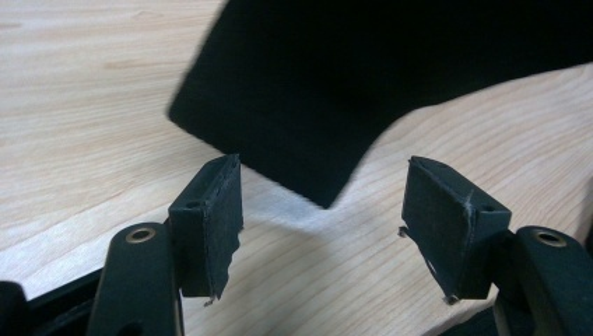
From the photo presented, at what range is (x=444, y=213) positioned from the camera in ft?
0.251

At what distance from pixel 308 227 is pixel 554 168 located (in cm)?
19.2

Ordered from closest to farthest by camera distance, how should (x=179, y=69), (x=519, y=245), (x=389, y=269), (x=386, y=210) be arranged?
(x=519, y=245) → (x=389, y=269) → (x=386, y=210) → (x=179, y=69)

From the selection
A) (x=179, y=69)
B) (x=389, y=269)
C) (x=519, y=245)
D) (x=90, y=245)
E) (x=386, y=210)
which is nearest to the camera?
(x=519, y=245)

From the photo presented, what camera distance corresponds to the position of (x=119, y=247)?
0.061 meters

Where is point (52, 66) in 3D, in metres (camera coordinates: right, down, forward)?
(-0.136, -0.056, 0.168)

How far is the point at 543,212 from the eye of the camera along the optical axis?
17.9 centimetres

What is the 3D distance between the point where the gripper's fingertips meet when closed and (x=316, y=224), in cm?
3.3

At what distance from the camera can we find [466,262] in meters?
0.069

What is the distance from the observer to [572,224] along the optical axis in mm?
177

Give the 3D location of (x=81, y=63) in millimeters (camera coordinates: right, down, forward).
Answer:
(-124, -60, 174)

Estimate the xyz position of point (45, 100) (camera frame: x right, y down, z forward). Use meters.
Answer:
(-0.126, -0.034, 0.151)

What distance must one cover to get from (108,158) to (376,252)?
0.424 feet

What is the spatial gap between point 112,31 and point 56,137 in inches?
3.93

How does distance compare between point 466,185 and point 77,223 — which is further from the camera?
point 77,223

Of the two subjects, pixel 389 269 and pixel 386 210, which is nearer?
pixel 389 269

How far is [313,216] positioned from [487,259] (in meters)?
0.081

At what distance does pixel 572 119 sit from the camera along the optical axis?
0.864 feet

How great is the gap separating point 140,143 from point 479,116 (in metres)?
0.234

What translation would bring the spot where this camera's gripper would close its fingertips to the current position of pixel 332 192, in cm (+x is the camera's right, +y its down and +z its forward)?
(0.5, 0.4, 1.9)

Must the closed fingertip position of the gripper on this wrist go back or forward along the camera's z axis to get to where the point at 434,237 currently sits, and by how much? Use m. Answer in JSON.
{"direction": "back", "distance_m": 0.032}

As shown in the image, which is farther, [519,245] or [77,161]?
[77,161]

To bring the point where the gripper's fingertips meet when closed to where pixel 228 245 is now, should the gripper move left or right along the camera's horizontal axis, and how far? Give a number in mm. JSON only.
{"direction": "left", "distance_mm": 28}

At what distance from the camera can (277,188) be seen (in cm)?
14.7

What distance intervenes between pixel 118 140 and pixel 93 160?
0.015 metres

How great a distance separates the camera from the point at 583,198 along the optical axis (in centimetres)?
19.6

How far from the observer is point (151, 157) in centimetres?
14.3
